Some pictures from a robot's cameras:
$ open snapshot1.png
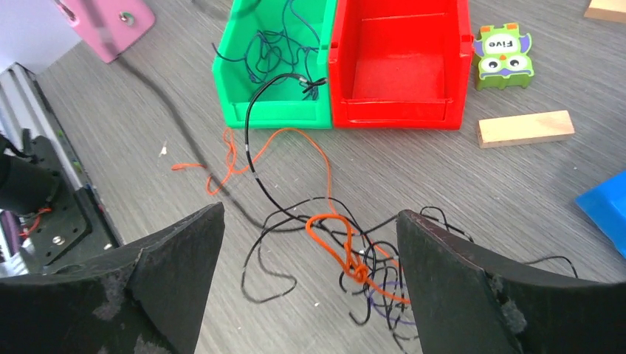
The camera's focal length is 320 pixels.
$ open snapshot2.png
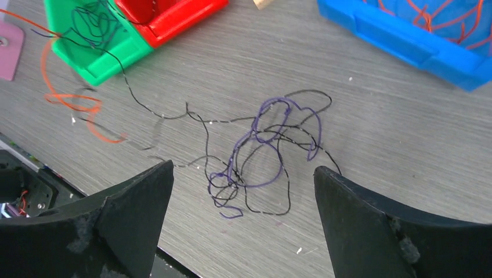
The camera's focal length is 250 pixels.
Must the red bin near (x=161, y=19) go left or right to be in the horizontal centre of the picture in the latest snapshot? right
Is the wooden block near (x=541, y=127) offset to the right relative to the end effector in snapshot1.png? Yes.
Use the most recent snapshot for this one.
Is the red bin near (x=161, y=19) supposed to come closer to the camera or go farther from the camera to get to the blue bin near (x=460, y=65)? closer
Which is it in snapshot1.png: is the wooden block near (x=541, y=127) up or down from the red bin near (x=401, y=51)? down
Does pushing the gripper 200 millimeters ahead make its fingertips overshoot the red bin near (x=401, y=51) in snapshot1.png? No.
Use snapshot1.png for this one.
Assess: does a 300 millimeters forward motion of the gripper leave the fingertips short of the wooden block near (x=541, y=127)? No.
